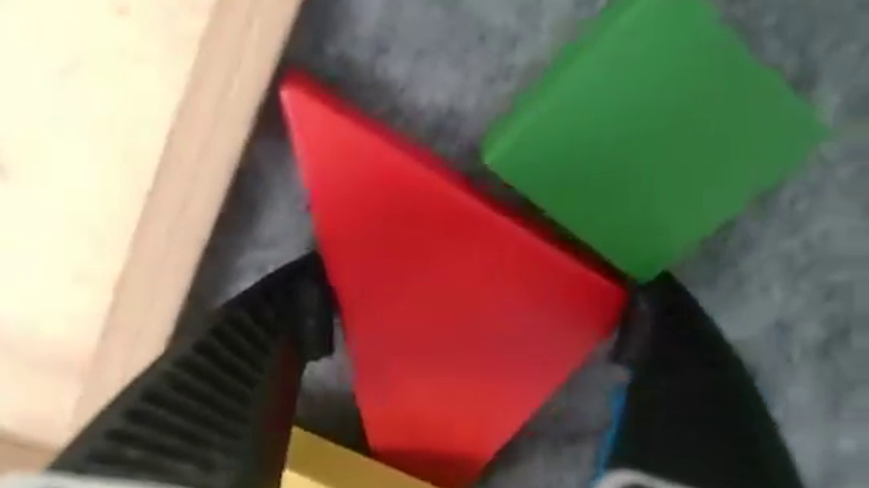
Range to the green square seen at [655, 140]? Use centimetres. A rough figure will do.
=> Around 10 centimetres.
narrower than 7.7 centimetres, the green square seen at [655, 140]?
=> Yes
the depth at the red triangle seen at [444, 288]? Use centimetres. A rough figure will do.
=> The camera is 11 centimetres from the red triangle seen at [444, 288].
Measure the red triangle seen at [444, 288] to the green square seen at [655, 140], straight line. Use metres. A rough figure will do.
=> Estimated: 0.04 metres.
